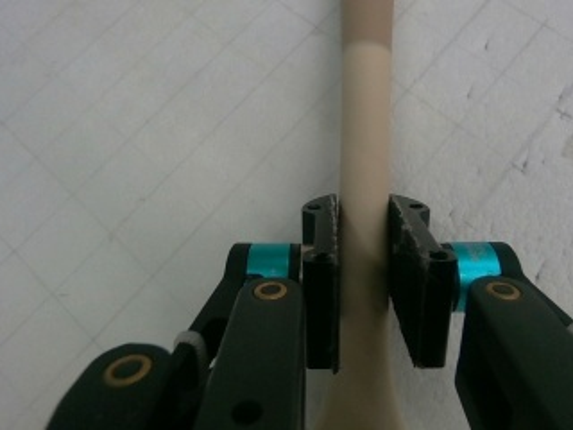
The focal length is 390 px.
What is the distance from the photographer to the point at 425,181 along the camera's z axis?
4.43 inches

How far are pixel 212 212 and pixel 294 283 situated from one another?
0.058 meters

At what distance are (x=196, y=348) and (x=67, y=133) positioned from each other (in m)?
0.103

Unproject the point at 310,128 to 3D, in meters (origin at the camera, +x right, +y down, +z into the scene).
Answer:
(0.008, -0.027, 0.123)

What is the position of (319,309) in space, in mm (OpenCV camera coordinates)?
(6, 18, 73)

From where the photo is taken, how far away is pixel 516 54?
0.390ft

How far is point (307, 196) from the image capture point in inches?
4.60

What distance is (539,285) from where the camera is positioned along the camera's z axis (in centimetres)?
10.0

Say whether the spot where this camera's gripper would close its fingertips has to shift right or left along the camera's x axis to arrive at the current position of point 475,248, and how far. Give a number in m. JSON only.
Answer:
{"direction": "right", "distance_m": 0.018}

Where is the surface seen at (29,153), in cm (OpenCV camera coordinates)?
(-8.4, -2.0, 13.5)

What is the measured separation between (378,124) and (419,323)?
0.049 metres

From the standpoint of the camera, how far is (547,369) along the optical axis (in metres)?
0.047

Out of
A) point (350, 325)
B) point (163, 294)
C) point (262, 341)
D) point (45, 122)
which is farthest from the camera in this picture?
point (45, 122)

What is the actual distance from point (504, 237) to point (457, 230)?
0.013m

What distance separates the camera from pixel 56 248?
125 mm

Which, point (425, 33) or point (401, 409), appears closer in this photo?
point (401, 409)

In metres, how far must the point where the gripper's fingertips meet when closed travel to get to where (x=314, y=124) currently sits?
0.038

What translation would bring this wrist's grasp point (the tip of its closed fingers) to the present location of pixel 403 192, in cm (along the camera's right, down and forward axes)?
(1.6, -1.3, 0.2)

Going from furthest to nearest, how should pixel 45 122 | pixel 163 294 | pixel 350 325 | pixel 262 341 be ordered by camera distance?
pixel 45 122 > pixel 163 294 > pixel 350 325 > pixel 262 341

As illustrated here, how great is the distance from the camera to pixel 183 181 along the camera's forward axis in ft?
0.407

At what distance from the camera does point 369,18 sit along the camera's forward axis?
10.1 centimetres

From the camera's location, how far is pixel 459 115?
4.58 inches

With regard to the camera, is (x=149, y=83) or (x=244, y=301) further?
(x=149, y=83)

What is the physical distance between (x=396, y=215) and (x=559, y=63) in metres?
0.085

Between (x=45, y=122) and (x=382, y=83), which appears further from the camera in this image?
(x=45, y=122)

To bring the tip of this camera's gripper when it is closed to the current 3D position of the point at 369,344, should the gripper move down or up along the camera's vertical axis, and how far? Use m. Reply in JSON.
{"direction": "down", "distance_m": 0.022}

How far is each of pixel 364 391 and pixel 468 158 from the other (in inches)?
2.89
